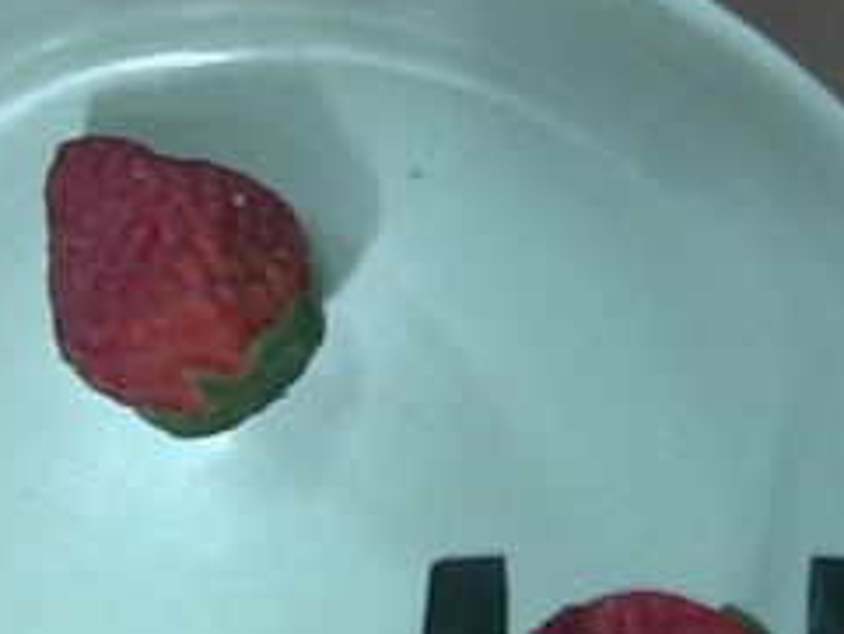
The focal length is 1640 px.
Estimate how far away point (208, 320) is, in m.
0.193
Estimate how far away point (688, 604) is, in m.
0.160
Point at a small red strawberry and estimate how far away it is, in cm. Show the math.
Position in the image: (187, 313)
Edges: (183, 159), (183, 436)
Size in the image = 436 - 159 = 277 px
Real size ≈ 3.4 cm
Depth = focal length * real size / size in the image = 1640 * 3.4 / 277 = 20.1 cm
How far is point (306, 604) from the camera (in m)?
0.237
